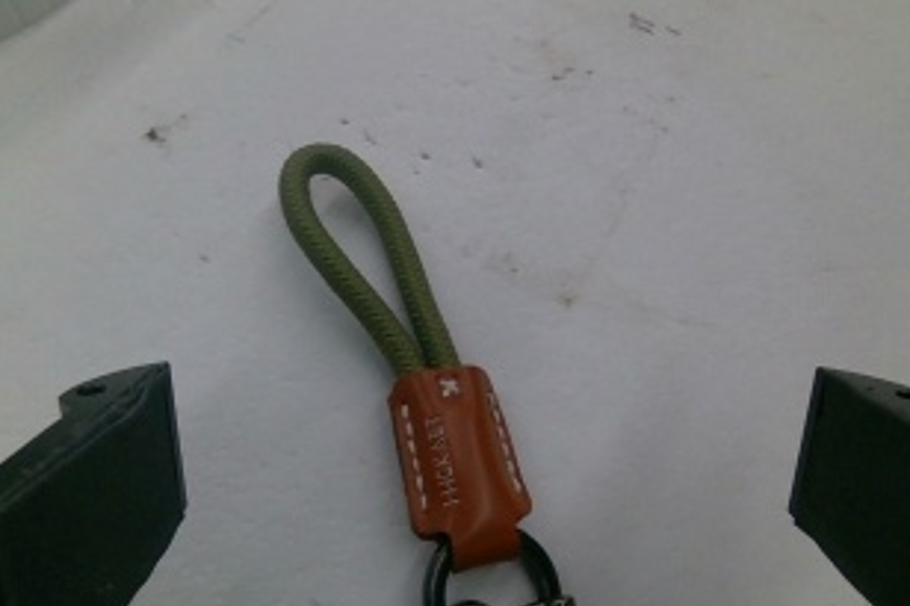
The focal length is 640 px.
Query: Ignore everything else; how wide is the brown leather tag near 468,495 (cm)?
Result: The brown leather tag near 468,495: about 2 centimetres.
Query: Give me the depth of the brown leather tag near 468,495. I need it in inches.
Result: Approximately 5 inches.
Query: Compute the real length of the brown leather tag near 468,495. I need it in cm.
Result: About 4 centimetres.
